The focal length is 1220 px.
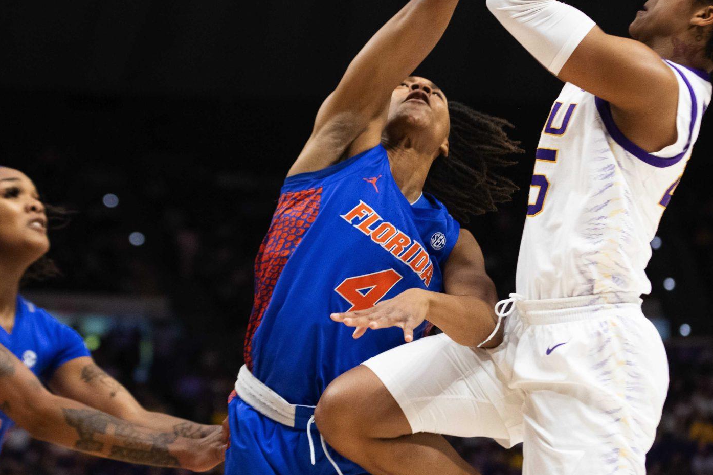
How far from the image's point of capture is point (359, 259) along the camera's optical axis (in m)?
3.81

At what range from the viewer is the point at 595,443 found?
3.13m

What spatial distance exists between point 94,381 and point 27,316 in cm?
33

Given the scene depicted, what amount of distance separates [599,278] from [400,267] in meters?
0.79

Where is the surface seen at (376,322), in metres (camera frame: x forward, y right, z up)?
(3.15, 0.05, -0.22)

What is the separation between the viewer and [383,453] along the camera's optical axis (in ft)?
11.3

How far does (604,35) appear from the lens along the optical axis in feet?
10.6

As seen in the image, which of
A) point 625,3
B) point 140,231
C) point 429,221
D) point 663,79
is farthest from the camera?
point 140,231

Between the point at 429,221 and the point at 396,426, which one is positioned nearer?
the point at 396,426

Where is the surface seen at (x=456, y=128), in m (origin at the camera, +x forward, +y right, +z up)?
(4.60, 0.38, 0.41)

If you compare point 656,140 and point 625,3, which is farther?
point 625,3

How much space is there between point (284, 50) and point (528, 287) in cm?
1495

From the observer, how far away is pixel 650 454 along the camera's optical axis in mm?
16730

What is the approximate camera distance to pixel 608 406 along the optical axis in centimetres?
316

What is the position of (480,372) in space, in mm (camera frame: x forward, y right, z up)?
(3472, 353, -385)

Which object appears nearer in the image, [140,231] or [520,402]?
[520,402]

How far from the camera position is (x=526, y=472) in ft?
10.7

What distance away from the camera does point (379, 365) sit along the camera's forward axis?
3.46 m

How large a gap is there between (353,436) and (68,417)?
1.11 metres

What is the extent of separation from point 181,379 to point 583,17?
663 inches

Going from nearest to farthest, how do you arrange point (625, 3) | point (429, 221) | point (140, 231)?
point (429, 221) < point (625, 3) < point (140, 231)

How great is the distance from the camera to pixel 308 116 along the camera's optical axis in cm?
1918

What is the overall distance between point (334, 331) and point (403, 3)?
14792 millimetres
